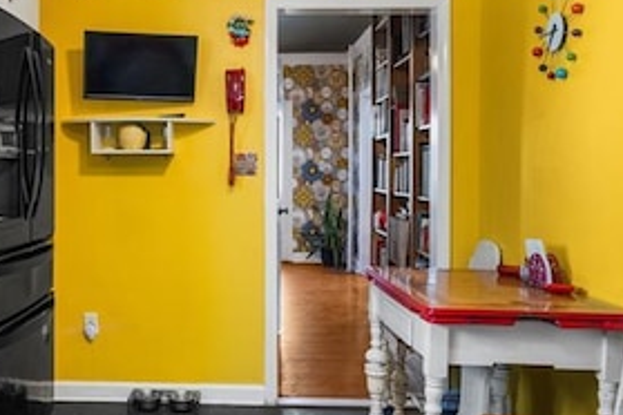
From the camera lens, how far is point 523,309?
2.14 meters

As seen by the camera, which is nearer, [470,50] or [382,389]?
[382,389]

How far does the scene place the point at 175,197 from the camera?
145 inches

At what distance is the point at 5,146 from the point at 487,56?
2.33 meters

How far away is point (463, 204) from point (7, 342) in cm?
234

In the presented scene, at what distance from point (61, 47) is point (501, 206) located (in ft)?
7.73

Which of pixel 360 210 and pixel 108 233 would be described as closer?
pixel 108 233

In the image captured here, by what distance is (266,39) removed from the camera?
12.2 ft

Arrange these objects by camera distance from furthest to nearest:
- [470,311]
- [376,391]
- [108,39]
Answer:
[108,39]
[376,391]
[470,311]

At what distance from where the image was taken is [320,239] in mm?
9025

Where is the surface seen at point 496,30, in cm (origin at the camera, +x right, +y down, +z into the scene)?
(84, -83, 349)

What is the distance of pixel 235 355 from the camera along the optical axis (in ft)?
12.2

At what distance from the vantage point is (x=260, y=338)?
12.2 ft

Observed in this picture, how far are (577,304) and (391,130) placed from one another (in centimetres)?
436

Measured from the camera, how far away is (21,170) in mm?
2618

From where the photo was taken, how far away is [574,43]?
8.79ft

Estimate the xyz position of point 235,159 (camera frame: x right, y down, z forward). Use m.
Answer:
(-0.41, -0.25, 3.68)

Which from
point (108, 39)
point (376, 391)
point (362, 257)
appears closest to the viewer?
point (376, 391)

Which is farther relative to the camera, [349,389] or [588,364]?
[349,389]

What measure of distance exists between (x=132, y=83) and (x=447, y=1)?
166 cm

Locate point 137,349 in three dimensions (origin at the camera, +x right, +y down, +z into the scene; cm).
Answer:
(-94, 76, 367)

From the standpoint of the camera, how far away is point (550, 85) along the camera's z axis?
289cm

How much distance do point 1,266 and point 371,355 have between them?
1521mm
